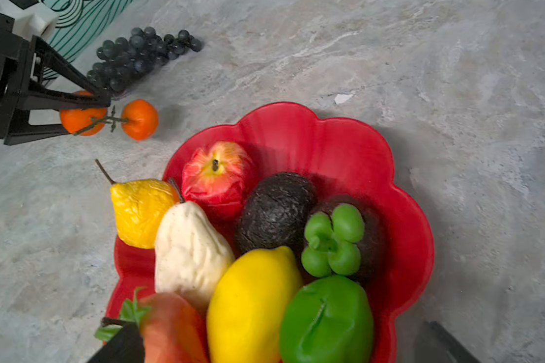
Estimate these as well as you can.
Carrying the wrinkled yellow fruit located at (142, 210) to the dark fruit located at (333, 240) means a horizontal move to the right in the frame.
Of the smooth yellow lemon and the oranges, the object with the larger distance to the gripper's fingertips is the oranges.
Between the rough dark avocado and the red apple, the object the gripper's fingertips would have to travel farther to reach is the red apple.
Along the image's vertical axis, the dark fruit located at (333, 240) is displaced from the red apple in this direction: down.
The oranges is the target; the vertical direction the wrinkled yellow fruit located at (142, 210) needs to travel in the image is up.
